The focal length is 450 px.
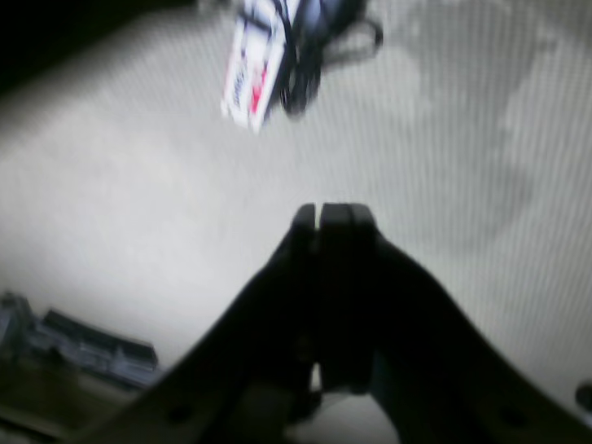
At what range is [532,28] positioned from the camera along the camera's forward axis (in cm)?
43.8

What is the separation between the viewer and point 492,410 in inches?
2.12

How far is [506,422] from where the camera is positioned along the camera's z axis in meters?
0.05

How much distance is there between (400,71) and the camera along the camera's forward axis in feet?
1.66

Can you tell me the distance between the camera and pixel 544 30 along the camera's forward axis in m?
0.44
